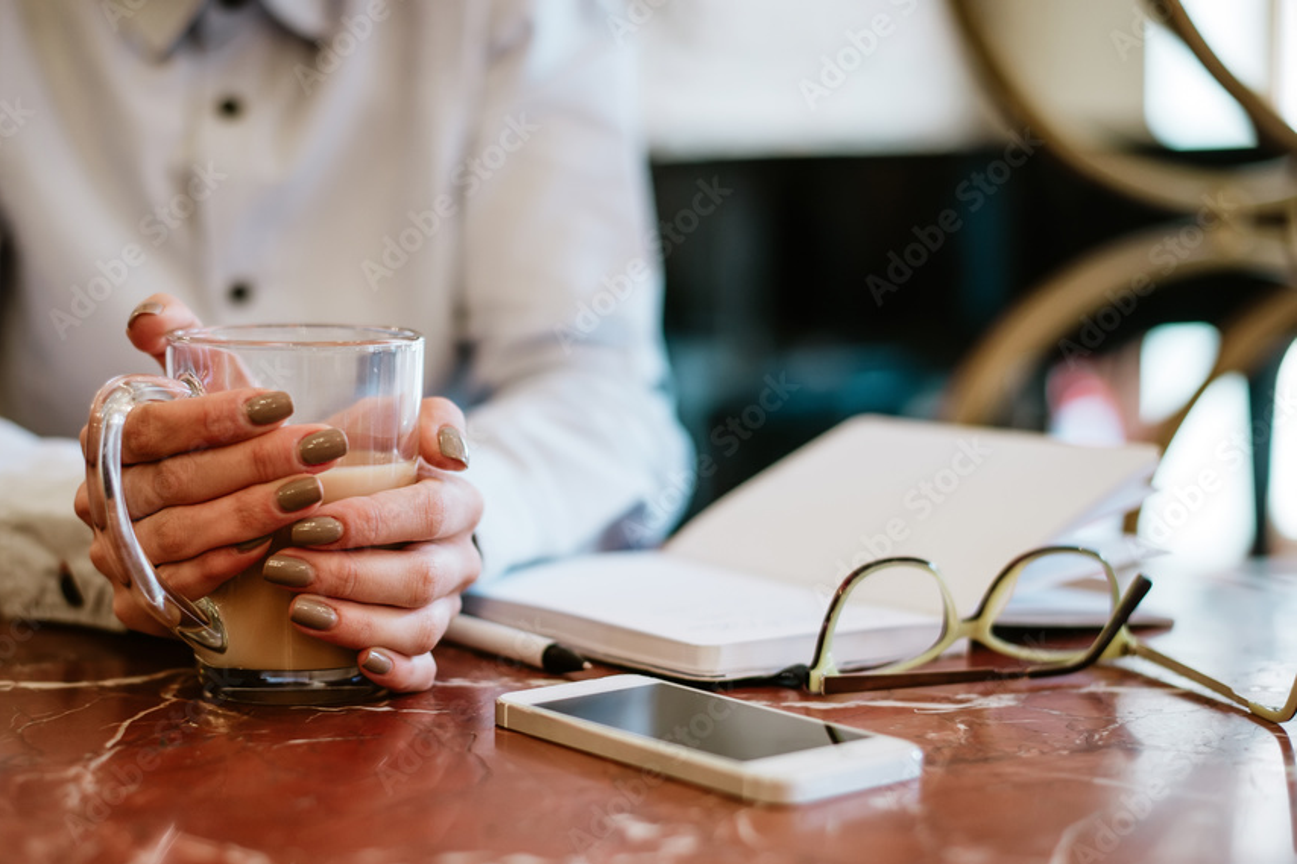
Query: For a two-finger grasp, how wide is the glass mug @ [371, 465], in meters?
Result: 0.106 meters
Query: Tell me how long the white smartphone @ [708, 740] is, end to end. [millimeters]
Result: 110 millimeters
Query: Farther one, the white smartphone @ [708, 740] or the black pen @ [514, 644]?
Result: the black pen
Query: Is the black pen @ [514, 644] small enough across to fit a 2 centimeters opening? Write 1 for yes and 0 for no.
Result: 1
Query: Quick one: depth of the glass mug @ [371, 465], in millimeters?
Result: 567 millimeters
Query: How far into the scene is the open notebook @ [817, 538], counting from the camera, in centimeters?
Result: 71.5 centimeters
